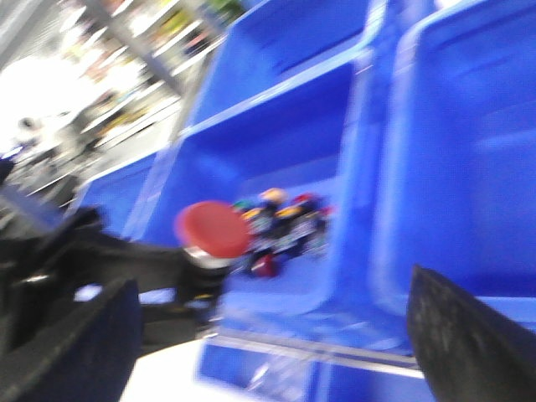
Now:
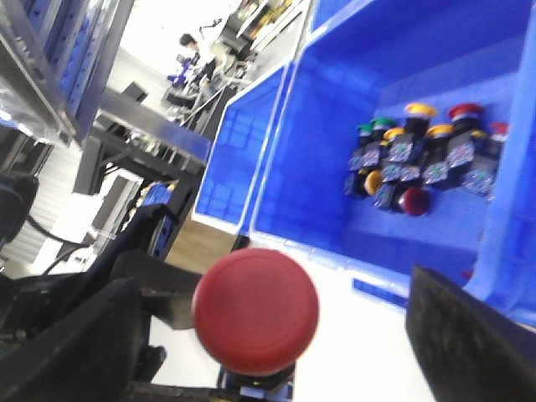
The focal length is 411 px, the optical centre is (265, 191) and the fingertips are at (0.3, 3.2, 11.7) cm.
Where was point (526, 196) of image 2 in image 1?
[351, 234]
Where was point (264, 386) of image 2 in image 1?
[209, 299]
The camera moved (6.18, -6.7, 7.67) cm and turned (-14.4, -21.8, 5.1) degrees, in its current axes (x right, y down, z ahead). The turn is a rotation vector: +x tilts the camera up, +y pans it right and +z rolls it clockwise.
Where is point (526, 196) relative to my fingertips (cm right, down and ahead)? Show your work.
Same point in image 1: (351, 234)
Lens distortion: small
Without the rotation = (351, 234) rotated by (14.4, 21.8, -5.1) degrees = (540, 110)
Disparity in y = 110 - 196 = -86 px
Pixels from centre = 110 - 191 = -81 px
Depth = (focal length × move down - pixels from centre × move ahead) / disparity = (411 × (-6.7) - (-81) × 7.67) / (-86) = (-2753.7 - (-621.27)) / (-86) = -2132.43 / (-86) = 24.8 cm
Right of the camera ≈ 15.5 cm
Down from the camera ≈ 0.3 cm
From the fingertips = (right, down, depth) - fingertips = (15.5, 0.3, 24.8) - (0.3, 3.2, 11.7) = (15.2, -2.9, 13.1) cm
If I closed now, would that point be between the fingertips? no
